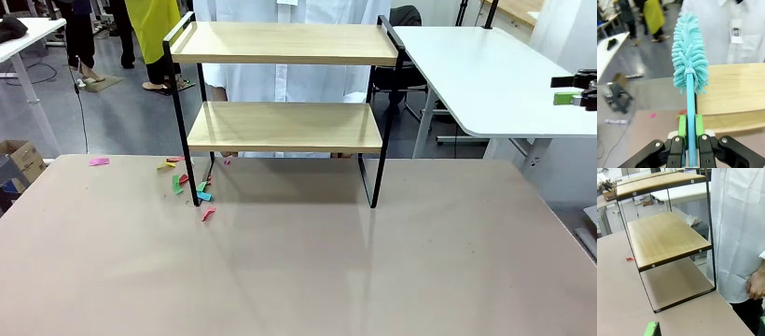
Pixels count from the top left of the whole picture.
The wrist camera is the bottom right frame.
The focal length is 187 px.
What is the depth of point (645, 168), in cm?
564.1
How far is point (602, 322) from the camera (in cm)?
50.4
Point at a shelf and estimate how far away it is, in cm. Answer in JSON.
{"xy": [664, 237], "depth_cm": 56.5}
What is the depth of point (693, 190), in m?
1.96
